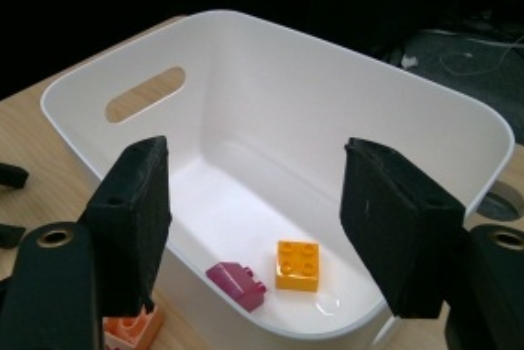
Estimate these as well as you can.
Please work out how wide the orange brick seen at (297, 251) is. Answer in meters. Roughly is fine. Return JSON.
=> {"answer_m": 0.03}
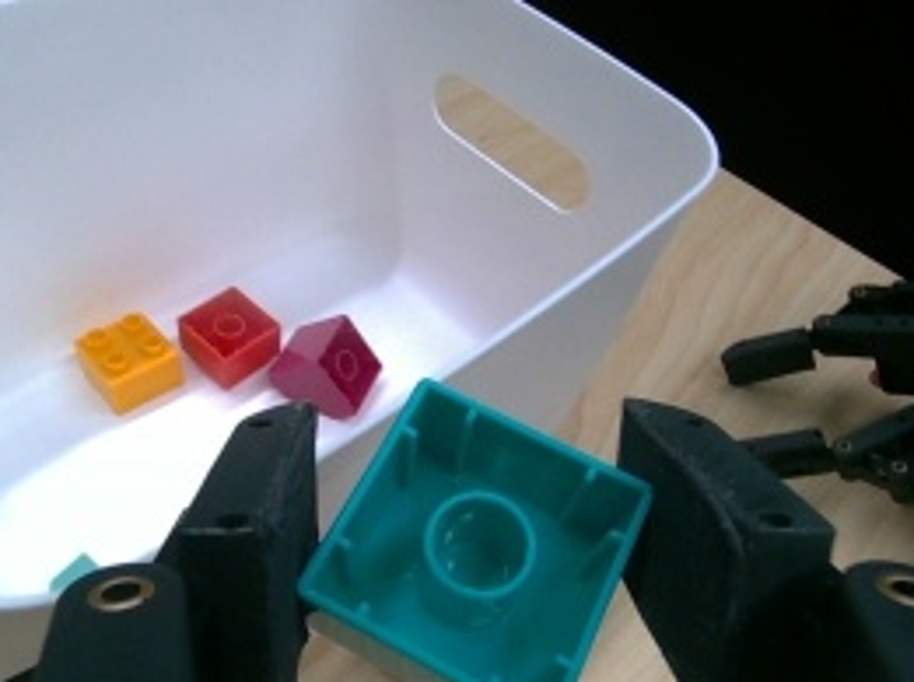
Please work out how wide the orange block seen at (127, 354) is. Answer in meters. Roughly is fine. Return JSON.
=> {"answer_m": 0.03}
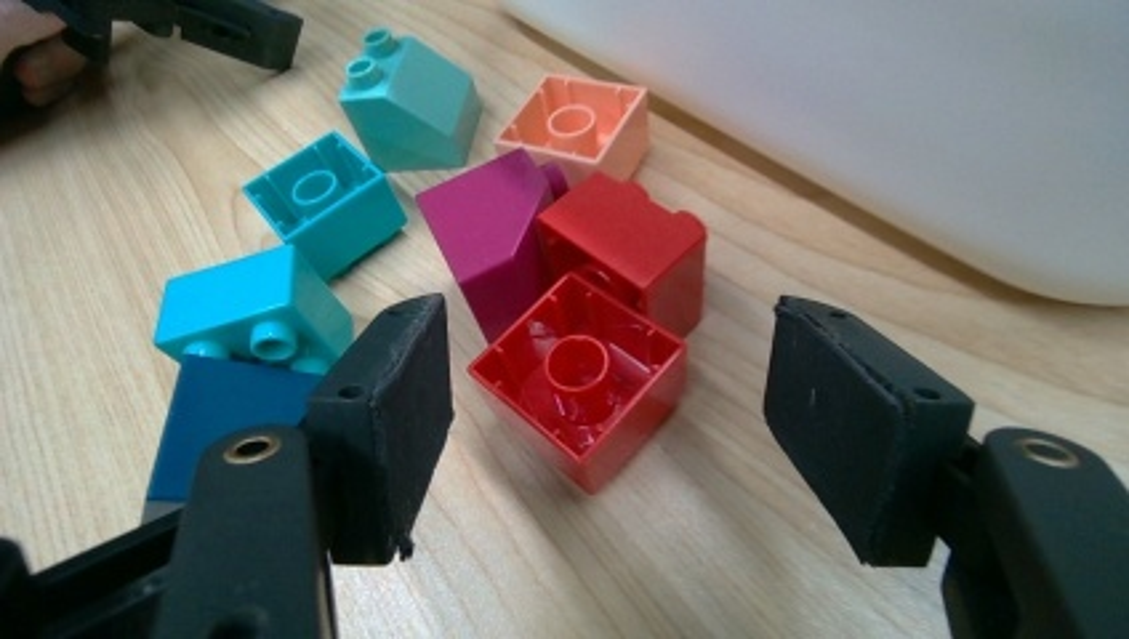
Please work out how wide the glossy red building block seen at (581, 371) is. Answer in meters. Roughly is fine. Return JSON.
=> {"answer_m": 0.04}
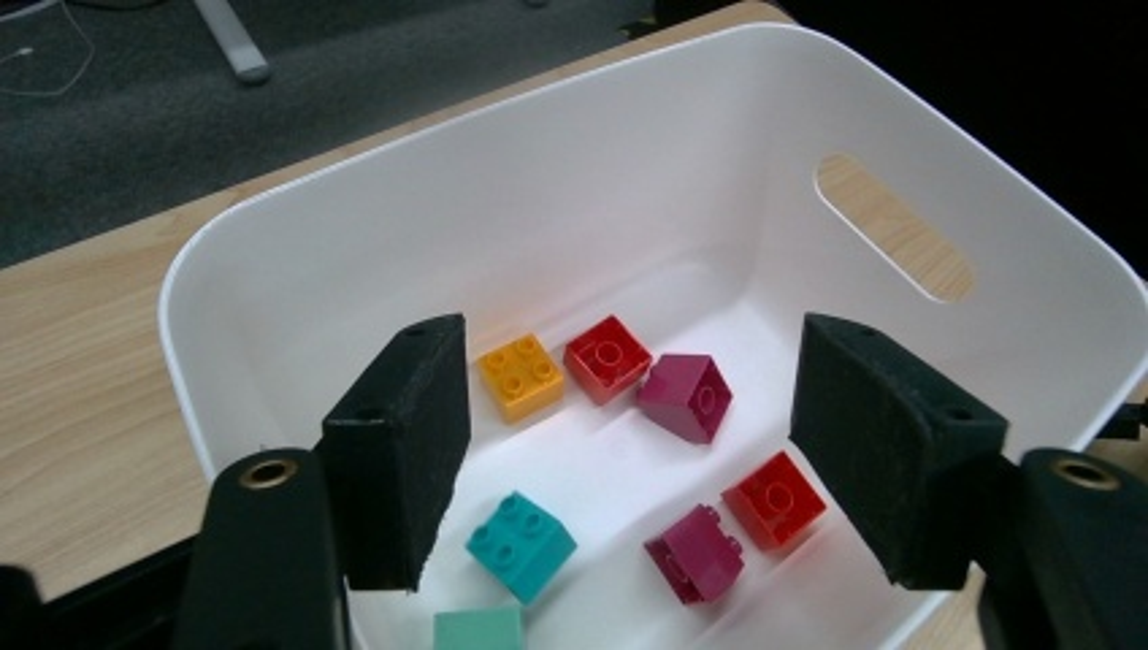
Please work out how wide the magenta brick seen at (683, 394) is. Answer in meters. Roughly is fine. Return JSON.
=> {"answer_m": 0.04}
